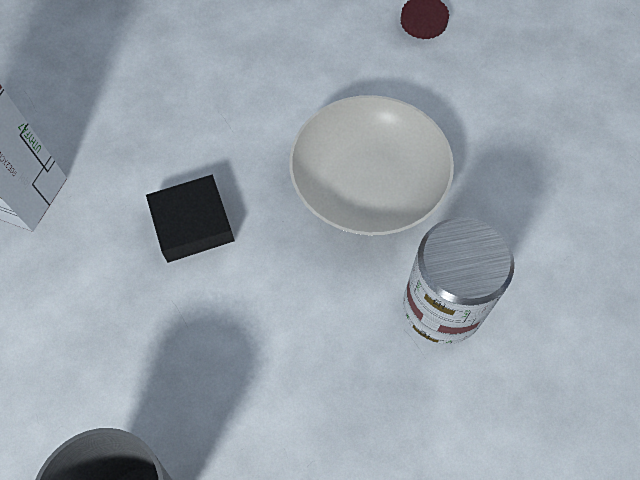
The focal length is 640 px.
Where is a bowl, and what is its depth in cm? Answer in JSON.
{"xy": [371, 165], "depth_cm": 64.6}
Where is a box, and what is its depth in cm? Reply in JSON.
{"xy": [189, 218], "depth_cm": 59.8}
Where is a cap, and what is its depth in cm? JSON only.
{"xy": [424, 18], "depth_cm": 71.9}
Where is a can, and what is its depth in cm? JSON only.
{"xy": [457, 279], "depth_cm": 47.8}
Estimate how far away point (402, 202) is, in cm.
62.7
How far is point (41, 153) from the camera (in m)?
0.59
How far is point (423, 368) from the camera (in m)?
0.56
